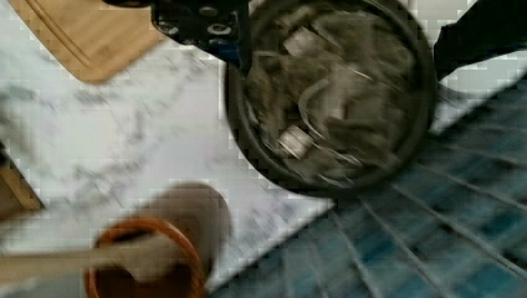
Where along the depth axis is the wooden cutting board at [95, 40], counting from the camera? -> ~39.9 centimeters
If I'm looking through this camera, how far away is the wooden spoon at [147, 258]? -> ~32.0 centimeters
